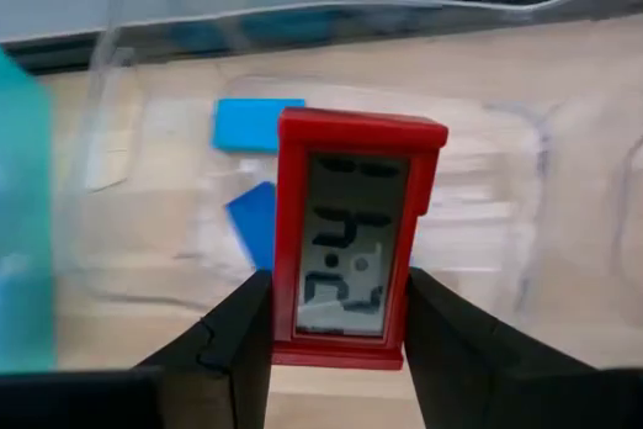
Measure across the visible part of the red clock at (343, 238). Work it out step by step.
Real size ~ 3.0 cm
Endpoints: (275, 235), (411, 242)
Size in pixels = sqrt((411 - 275)**2 + (242 - 235)**2) = 136 px
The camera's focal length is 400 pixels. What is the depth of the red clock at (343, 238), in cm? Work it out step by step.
Depth = focal length * real size / size in pixels = 400 * 3.0 / 136 = 8.8 cm
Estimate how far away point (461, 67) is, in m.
0.26
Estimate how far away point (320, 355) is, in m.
0.10
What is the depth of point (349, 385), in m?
0.25
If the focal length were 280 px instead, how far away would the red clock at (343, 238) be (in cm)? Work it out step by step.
Depth = focal length * real size / size in pixels = 280 * 3.0 / 136 = 6.2 cm
